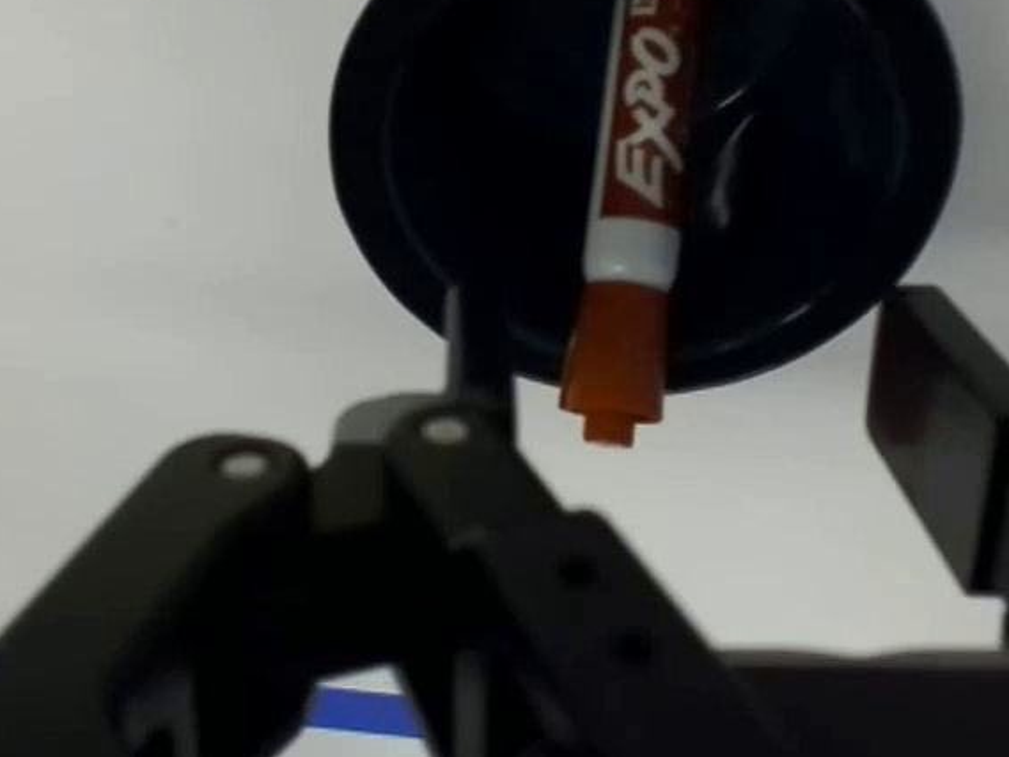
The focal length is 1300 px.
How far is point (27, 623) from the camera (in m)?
0.097
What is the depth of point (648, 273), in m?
0.232
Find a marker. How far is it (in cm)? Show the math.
Location: (619, 344)
Endpoints: (593, 182), (681, 191)
Size in pixels = √((681 - 593)² + (191 - 182)²) = 88 px
Physical size ≈ 1.6 cm
Depth = focal length · physical size / size in pixels = 1300 · 1.6 / 88 = 23.6 cm
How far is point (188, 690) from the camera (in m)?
0.099
